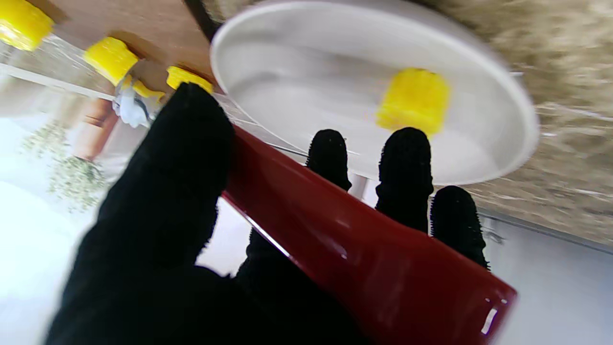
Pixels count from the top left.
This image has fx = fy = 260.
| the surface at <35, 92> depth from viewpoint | 67.7cm. |
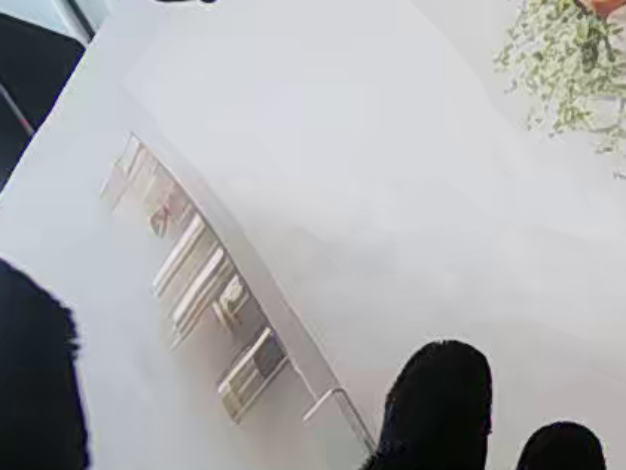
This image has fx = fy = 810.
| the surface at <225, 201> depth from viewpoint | 102.3cm. |
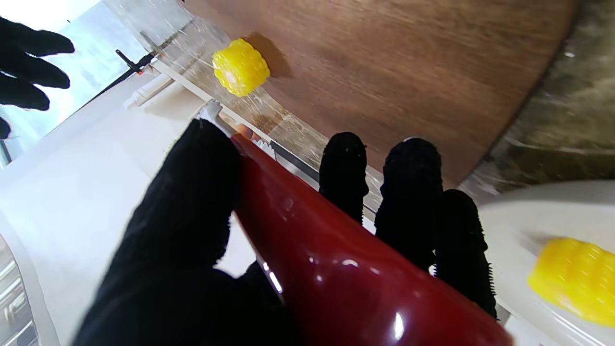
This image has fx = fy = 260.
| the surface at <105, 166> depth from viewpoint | 74.4cm. |
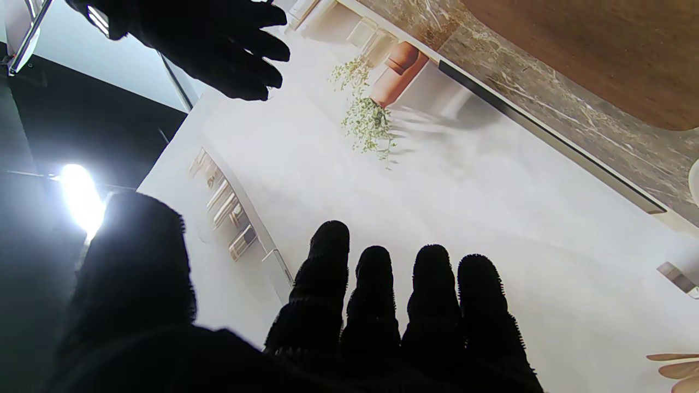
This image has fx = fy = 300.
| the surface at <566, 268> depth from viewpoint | 48.2cm. |
